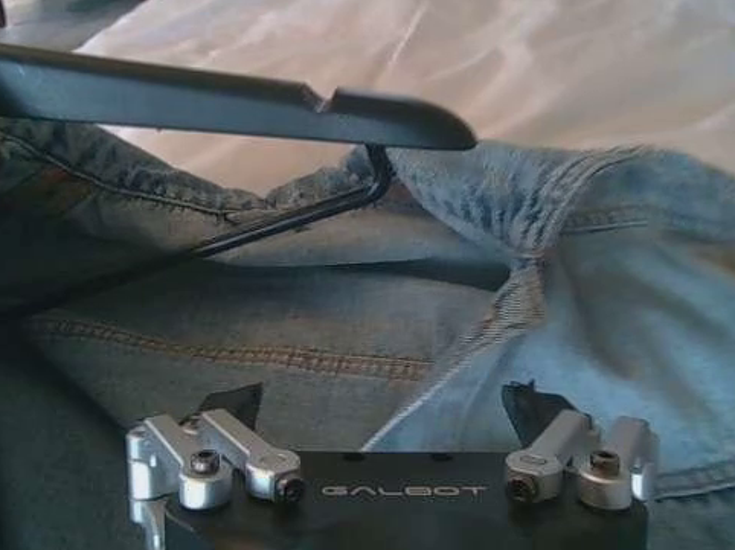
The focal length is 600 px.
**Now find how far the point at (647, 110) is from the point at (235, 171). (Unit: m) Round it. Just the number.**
0.31

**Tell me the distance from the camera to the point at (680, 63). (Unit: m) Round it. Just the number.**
0.47

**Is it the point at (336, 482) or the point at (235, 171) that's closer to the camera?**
point at (336, 482)

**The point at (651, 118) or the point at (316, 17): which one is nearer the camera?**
point at (651, 118)

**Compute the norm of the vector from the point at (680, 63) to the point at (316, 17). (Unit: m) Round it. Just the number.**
0.39

